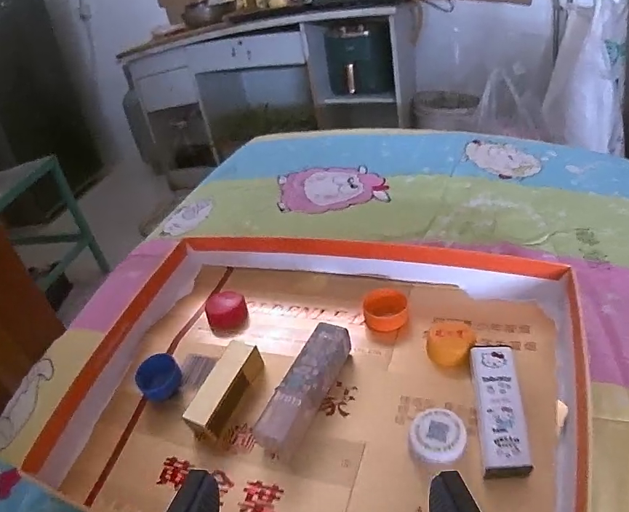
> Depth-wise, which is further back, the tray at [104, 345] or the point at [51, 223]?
The point at [51, 223]
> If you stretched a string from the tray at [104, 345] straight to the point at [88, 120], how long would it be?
2.822 metres
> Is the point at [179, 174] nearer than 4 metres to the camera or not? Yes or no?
Yes
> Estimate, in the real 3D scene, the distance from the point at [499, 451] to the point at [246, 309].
0.197 metres
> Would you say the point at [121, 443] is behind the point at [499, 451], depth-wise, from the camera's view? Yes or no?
Yes
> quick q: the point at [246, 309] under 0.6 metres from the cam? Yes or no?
Yes
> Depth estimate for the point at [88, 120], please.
2.577 metres
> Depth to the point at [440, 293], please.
0.302 metres
